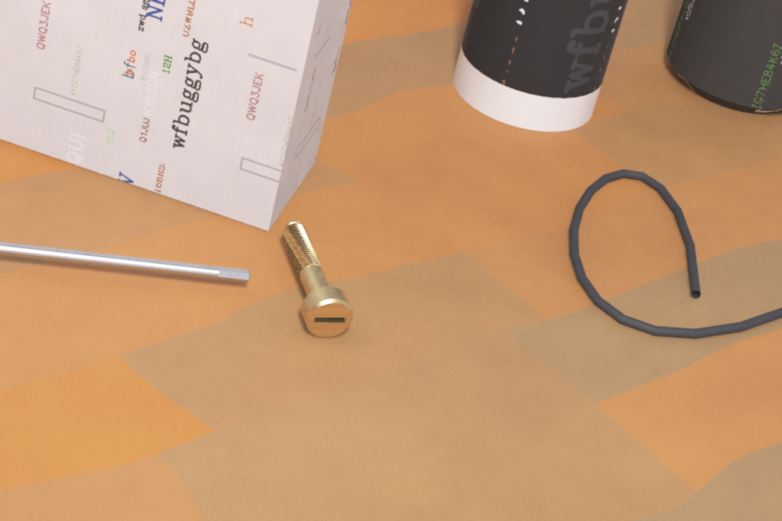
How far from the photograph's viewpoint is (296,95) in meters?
0.65

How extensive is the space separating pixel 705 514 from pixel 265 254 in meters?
0.17

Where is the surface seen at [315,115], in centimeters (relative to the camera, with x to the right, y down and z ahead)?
(-2.6, -5.0, 69.2)

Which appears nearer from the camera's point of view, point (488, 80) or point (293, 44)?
point (293, 44)

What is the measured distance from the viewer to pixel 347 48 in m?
0.80

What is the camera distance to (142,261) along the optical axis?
63.6 cm

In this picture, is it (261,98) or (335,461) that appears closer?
(335,461)

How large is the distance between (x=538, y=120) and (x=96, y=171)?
0.18 m

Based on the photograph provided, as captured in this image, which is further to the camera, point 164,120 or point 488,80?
point 488,80

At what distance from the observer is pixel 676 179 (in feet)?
2.53

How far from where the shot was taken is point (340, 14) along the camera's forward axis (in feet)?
2.22

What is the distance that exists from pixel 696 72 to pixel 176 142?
0.25m

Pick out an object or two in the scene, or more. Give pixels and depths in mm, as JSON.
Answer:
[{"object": "bolt", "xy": [321, 298], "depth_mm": 629}]

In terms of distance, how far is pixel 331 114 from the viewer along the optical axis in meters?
0.76

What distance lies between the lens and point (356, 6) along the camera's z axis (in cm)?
83.5

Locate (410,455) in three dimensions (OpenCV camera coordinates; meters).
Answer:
(0.006, 0.057, 0.597)

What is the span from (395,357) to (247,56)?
0.11m

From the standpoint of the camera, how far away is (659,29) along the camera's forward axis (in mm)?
880
